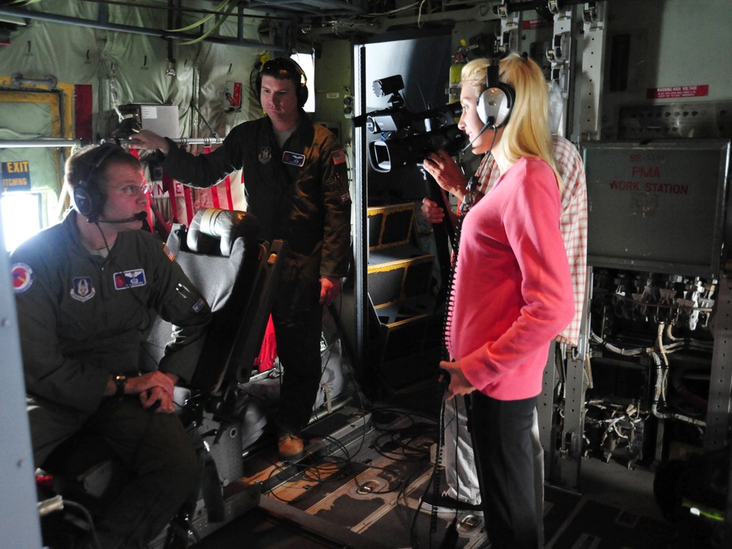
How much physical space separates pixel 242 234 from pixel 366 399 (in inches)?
79.8

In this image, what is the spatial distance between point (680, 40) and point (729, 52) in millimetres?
207

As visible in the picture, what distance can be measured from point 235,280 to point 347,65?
247cm

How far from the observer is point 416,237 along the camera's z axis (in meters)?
5.08

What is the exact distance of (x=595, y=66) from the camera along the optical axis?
2.92m

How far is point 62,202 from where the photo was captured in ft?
11.3

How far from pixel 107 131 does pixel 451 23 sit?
6.62 feet

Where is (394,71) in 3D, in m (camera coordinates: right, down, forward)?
(0.21, -1.47, 4.81)

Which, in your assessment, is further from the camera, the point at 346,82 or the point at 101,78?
the point at 346,82

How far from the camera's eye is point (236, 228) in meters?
2.59

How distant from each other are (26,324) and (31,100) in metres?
1.65

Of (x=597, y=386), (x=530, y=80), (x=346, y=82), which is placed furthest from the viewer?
(x=346, y=82)

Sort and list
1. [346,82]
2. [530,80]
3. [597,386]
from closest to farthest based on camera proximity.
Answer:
[530,80], [597,386], [346,82]

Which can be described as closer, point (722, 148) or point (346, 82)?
point (722, 148)

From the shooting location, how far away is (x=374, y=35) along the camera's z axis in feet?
13.1

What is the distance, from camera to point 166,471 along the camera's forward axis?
7.12ft

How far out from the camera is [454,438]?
2956 mm

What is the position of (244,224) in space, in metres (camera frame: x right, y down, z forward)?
(-0.48, -0.20, 2.60)

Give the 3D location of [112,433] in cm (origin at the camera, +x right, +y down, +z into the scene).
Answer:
(-84, 53, 219)

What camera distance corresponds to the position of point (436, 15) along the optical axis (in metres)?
3.85

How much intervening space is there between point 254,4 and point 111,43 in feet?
2.75

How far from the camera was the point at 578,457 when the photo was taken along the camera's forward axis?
3.18 meters
